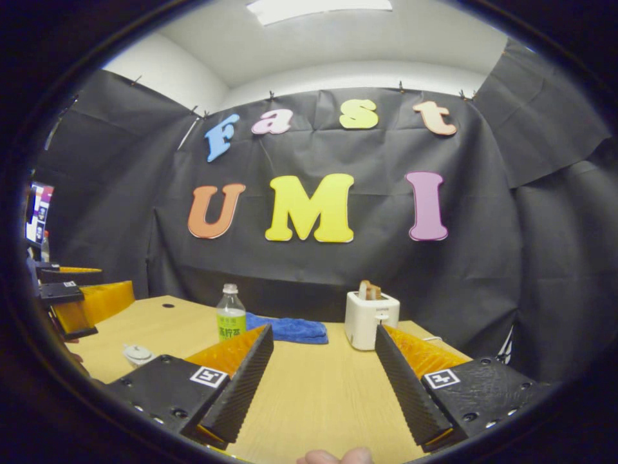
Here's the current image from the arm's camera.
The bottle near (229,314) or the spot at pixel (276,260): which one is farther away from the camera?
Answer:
spot at pixel (276,260)
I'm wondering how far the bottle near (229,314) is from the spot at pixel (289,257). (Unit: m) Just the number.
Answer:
0.464
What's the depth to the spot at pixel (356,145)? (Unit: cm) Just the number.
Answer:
85.5
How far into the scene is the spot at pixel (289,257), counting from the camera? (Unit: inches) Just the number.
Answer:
30.9
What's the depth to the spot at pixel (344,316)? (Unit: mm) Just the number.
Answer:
700
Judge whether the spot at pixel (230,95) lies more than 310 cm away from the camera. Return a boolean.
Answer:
False
